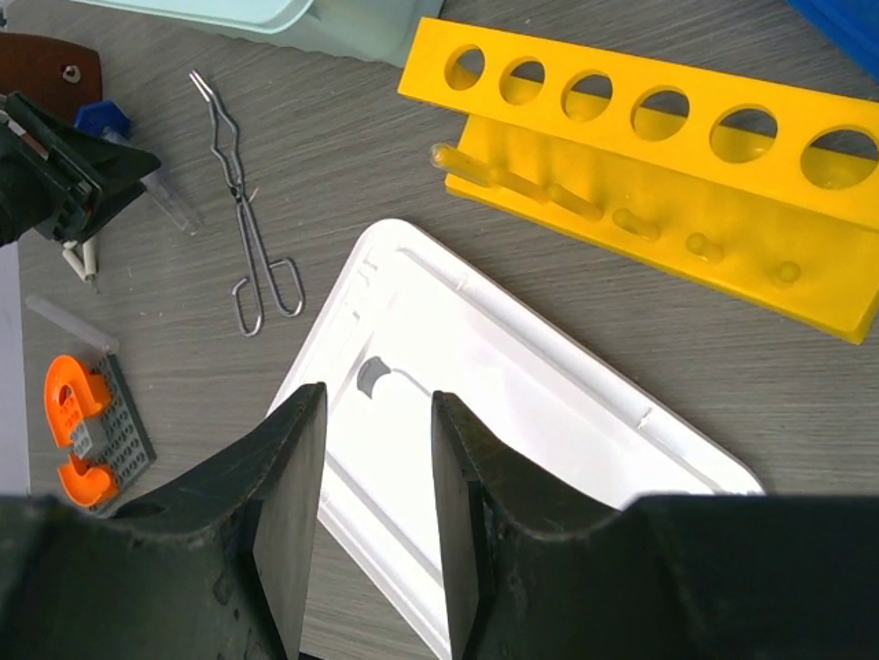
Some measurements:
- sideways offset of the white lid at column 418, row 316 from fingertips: right by 2.4cm
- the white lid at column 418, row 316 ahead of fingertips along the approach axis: 18.3cm
